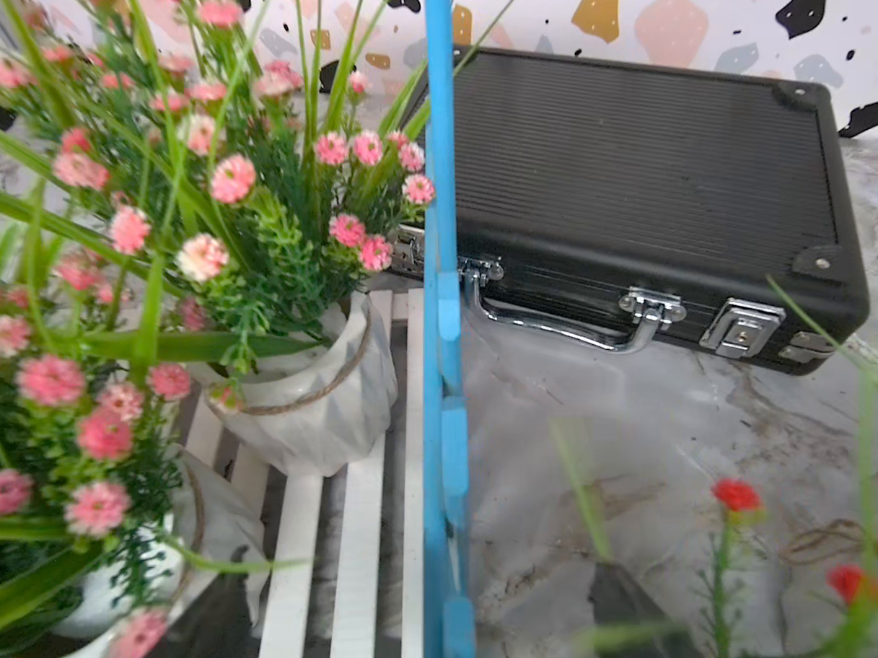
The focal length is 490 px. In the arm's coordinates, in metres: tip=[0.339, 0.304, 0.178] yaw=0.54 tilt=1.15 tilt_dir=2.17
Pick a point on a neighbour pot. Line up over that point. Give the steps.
Neighbour pot: at (314, 413)
Spot straight below the gripper: (432, 607)
Gap right in the picture ≈ -0.056 m
Gap up in the picture ≈ 0.080 m
Picture right, in the arm's axes = (cos(yaw), sin(yaw)) = (cos(0.54), sin(0.54)) = (0.858, 0.514)
Picture up, in the arm's axes = (-sin(yaw), cos(yaw)) = (-0.514, 0.858)
Move = gap right · picture right + gap up · picture up = -0.056 · (0.858, 0.514) + 0.080 · (-0.514, 0.858) = (-0.089, 0.040) m
Goal = tip + move = (0.339, 0.304) + (-0.089, 0.040) = (0.250, 0.344) m
Length of the move = √((-0.089)² + 0.040²) = 0.098 m
Lined up before moving (within 0.02 m)? 0.098 ≥ 0.02, so no
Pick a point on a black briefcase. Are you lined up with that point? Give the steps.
Black briefcase: at (651, 187)
Spot straight below the gripper: (432, 607)
Gap right in the picture ≈ 0.127 m
Gap up in the picture ≈ 0.224 m
Picture right, in the arm's axes = (cos(yaw), sin(yaw)) = (cos(0.54), sin(0.54)) = (0.858, 0.514)
Picture up, in the arm's axes = (-sin(yaw), cos(yaw)) = (-0.514, 0.858)
Move = gap right · picture right + gap up · picture up = 0.127 · (0.858, 0.514) + 0.224 · (-0.514, 0.858) = (-0.006, 0.257) m
Goal = tip + move = (0.339, 0.304) + (-0.006, 0.257) = (0.333, 0.561) m
Length of the move = √((-0.006)² + 0.257²) = 0.257 m
Lined up (within 0.02 m)? 0.257 ≥ 0.02, so no
